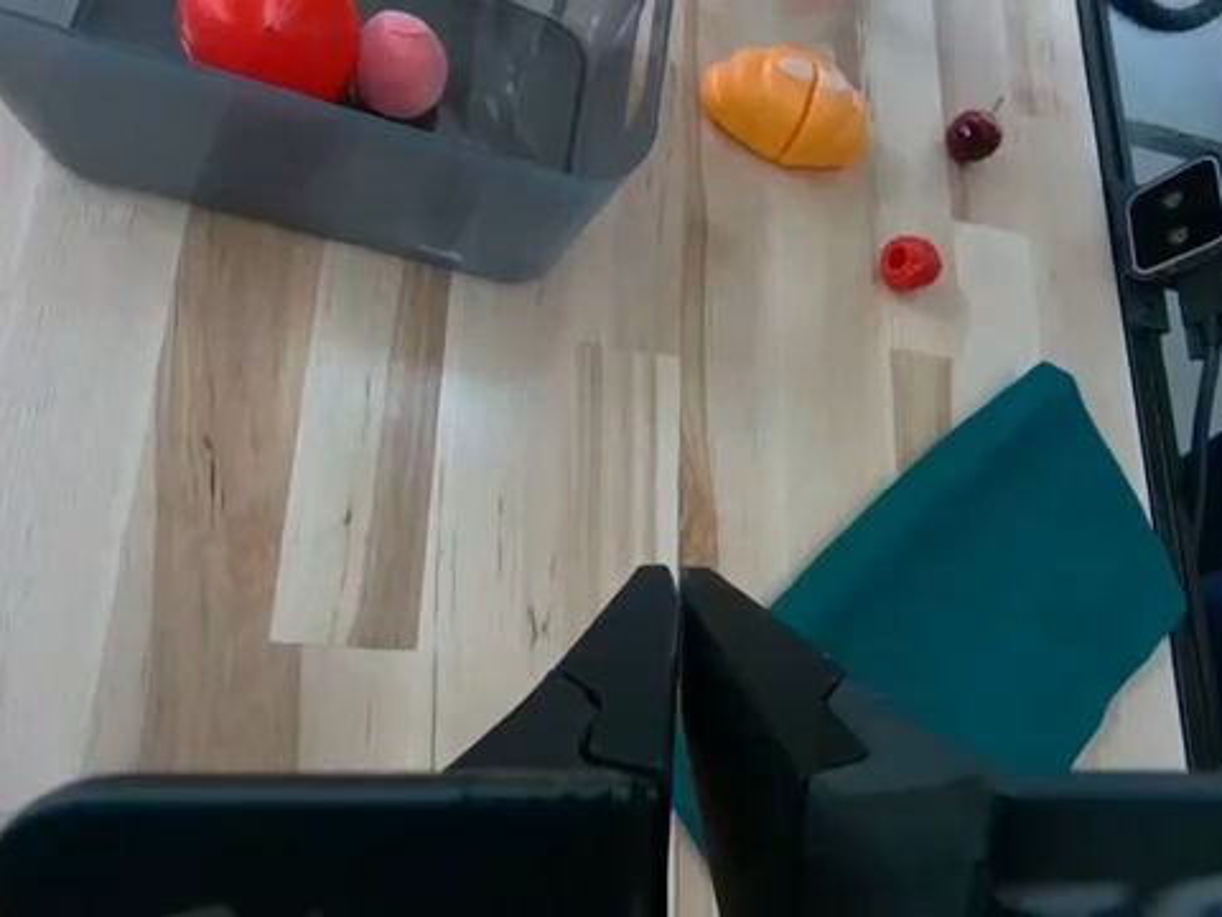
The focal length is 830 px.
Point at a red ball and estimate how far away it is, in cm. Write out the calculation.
Pixel: (283, 42)
Endpoints: (187, 50), (357, 50)
Span in pixels = 357 - 187 = 170 px
True span ≈ 5.2 cm
Depth = focal length · true span / span in pixels = 830 · 5.2 / 170 = 25.4 cm
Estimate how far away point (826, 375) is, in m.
0.335
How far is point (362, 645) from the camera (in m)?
0.256
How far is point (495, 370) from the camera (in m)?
0.292
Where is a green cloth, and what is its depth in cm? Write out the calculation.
Pixel: (991, 599)
Endpoints: (904, 477), (1117, 689)
Span in pixels = √((1117 - 904)² + (689 - 477)²) = 301 px
True span ≈ 12.3 cm
Depth = focal length · true span / span in pixels = 830 · 12.3 / 301 = 33.9 cm
